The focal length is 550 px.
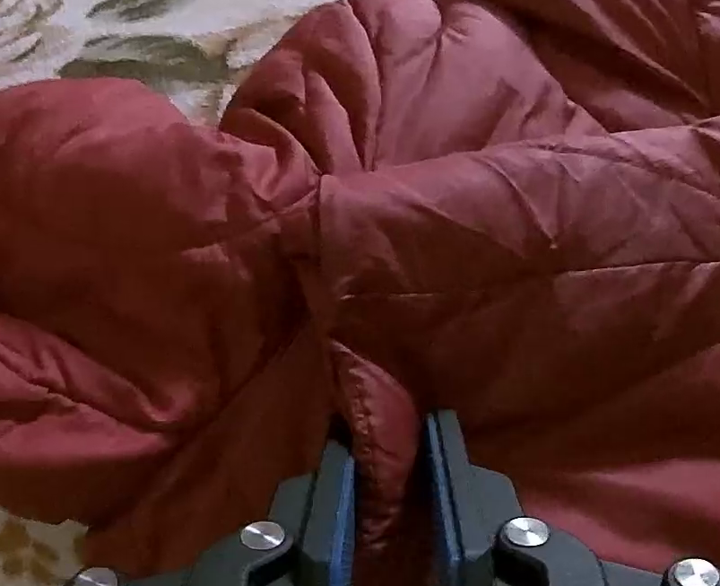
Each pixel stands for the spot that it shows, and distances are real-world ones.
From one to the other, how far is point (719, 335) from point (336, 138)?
0.12m

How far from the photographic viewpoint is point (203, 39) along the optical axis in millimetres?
244

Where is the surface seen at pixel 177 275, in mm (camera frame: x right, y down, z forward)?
(-43, -4, 126)

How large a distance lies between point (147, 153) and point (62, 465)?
0.08 meters

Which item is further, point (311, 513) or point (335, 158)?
point (335, 158)

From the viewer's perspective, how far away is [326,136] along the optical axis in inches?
5.91

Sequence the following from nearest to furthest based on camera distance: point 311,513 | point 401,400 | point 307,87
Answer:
point 311,513, point 401,400, point 307,87

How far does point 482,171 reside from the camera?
0.13 metres

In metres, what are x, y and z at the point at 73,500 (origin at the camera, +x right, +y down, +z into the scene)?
(-0.072, 0.052, 0.121)

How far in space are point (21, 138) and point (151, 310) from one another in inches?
2.86

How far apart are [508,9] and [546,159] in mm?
118

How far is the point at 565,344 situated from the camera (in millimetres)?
121

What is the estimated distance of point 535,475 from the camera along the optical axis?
0.13 meters

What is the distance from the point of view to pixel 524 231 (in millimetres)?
122

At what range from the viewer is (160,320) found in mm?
127

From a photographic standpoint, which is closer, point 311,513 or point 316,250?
point 311,513

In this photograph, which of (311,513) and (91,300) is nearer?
(311,513)

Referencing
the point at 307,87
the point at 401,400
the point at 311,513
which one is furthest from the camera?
the point at 307,87

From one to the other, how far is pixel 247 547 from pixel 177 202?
3.25 inches

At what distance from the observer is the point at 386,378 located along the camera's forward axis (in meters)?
0.12

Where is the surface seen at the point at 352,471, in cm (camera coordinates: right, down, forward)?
(-0.2, 3.4, 10.2)

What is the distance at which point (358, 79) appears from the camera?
16.1cm

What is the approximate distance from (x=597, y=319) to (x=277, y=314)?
0.243ft
